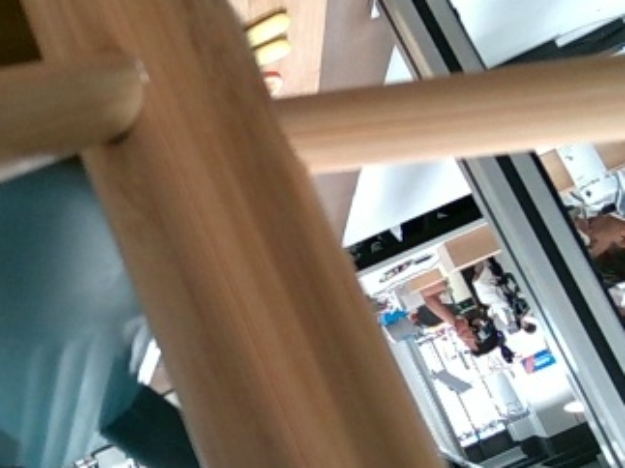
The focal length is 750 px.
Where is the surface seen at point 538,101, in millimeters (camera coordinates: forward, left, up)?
(85, -24, 14)

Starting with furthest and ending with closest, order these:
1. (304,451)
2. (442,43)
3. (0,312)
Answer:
(442,43), (0,312), (304,451)

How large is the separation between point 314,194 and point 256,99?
1.2 cm

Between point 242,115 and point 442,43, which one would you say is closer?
point 242,115

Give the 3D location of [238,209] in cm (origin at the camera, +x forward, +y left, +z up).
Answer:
(7.8, 0.8, 0.2)

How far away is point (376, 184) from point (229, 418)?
1241mm

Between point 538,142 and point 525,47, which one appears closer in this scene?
point 538,142

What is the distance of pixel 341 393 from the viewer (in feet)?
0.245

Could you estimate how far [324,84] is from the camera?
0.765 meters

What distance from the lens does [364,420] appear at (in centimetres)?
7.5

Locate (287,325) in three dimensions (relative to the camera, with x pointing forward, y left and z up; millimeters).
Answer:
(75, 3, -9)

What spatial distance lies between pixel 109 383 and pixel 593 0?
92.6cm

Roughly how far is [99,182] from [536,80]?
5.0cm

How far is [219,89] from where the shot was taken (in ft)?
0.267

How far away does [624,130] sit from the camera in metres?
0.087

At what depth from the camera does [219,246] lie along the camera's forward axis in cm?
7.7

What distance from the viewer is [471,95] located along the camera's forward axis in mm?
85

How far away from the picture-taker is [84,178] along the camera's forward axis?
0.312ft

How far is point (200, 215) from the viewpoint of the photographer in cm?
7.7

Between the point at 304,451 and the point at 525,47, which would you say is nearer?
the point at 304,451

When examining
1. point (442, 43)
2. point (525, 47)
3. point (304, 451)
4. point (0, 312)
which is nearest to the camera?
point (304, 451)
